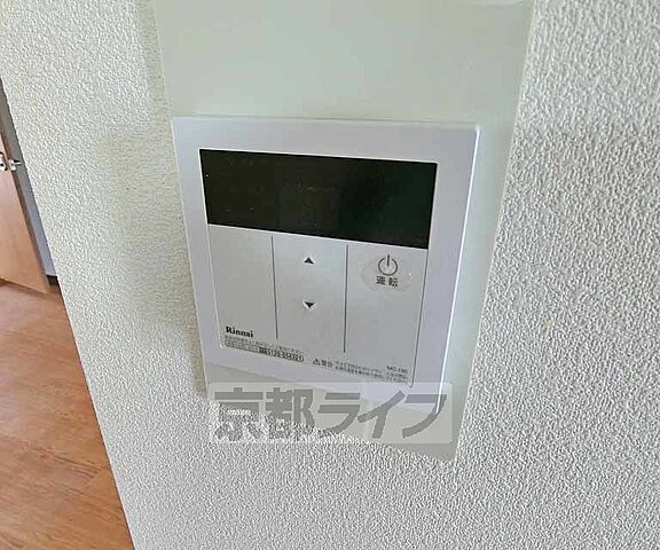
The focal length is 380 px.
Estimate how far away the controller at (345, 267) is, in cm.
17.4
